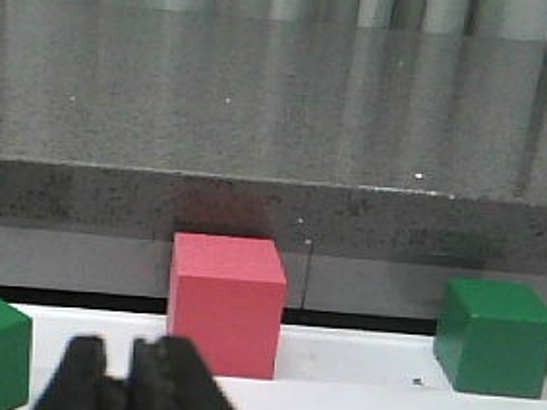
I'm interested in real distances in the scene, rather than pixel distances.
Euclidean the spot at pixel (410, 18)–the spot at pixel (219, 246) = 752 mm.
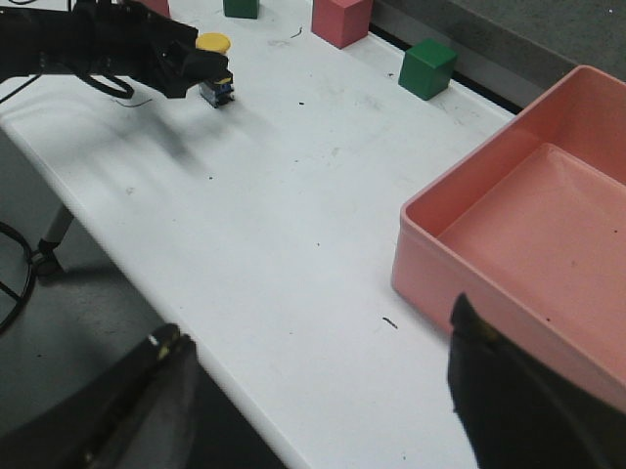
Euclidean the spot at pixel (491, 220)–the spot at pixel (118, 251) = 369 mm.
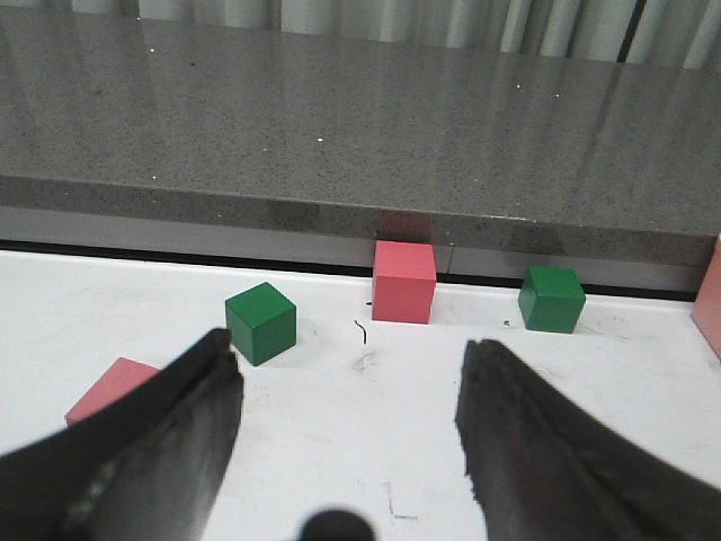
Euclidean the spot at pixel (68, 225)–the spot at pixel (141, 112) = 192 mm.
